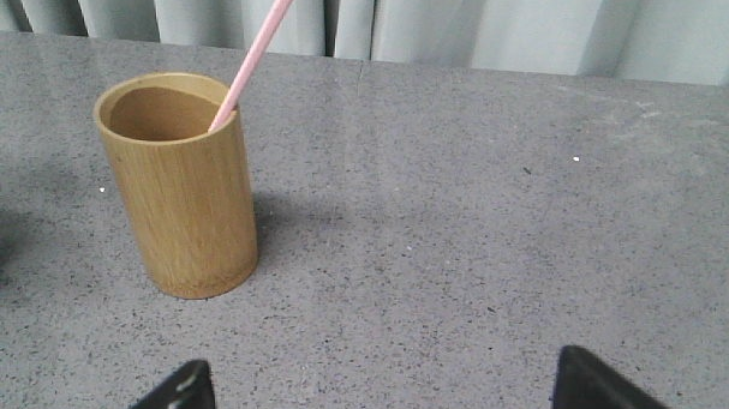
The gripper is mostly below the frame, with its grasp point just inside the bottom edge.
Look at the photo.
Aligning the fingers with the pale pink chopstick, as seen in the wrist camera, takes a vertical move of 0.05 meters up.
Relative to the gripper, the pale pink chopstick is on the left.
The gripper's remaining advance to be level with the pale pink chopstick is 0.24 meters.
The distance from the fingertips to the yellow-brown bamboo holder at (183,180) is 0.25 meters.
